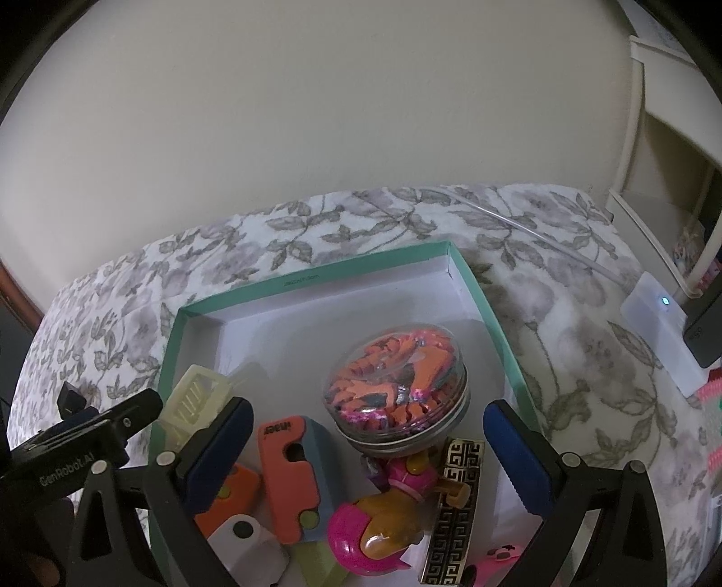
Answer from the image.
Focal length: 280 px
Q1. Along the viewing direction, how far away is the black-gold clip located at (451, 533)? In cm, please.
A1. 9.7 cm.

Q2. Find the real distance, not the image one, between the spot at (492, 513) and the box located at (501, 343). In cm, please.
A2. 9.6 cm.

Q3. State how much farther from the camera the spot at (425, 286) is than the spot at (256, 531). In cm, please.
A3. 11.3 cm.

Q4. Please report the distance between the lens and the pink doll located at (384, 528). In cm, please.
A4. 7.9 cm.

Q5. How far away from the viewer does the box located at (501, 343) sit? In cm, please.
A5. 14.3 cm.

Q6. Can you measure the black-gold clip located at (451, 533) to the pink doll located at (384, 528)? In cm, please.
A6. 4.5 cm.

